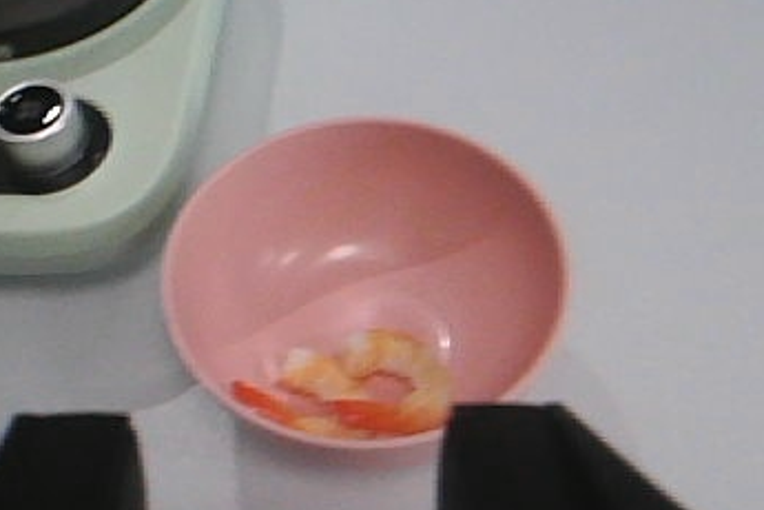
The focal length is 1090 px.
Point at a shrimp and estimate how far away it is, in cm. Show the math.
Position in the image: (359, 386)
Endpoints: (233, 384), (452, 384)
Apparent size = 452 - 233 = 219 px
Physical size: about 7.5 cm
Depth = focal length * physical size / apparent size = 1090 * 7.5 / 219 = 37.3 cm
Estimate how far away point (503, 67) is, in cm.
48.4
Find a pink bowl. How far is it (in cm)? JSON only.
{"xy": [368, 251], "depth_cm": 40.7}
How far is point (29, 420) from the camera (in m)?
0.119
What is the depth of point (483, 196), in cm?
38.5
